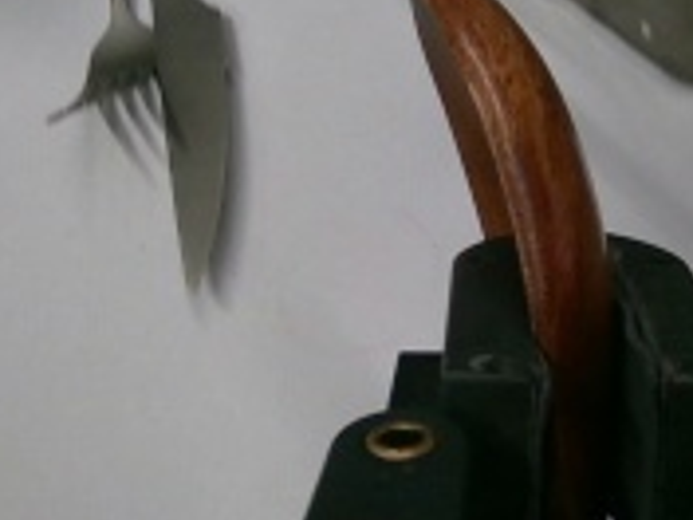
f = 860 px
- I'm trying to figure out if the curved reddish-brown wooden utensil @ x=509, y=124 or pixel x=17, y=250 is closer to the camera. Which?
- The curved reddish-brown wooden utensil @ x=509, y=124
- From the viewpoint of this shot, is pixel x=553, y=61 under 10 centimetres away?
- No
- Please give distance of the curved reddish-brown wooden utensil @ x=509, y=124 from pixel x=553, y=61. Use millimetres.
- 141 millimetres
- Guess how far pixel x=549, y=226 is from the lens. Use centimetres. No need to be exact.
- 8 centimetres
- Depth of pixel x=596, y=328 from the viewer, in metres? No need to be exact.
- 0.08 metres
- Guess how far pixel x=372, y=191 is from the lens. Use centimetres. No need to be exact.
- 22 centimetres
